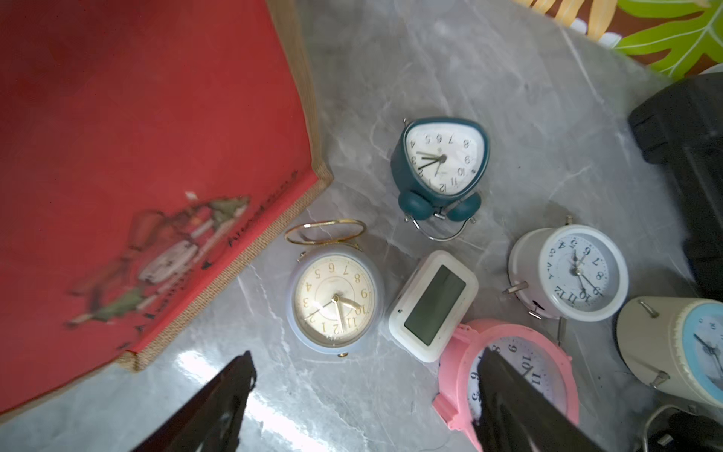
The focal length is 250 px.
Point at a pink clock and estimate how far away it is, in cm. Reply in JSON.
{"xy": [454, 364], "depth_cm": 22.1}
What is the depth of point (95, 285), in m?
0.123
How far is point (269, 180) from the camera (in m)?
0.200
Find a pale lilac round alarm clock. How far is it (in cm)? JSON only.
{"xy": [334, 301], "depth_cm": 21.3}
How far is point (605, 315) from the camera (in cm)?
22.1
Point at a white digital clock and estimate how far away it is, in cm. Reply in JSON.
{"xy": [432, 306], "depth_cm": 23.2}
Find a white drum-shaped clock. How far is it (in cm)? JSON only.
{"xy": [566, 272], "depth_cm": 24.0}
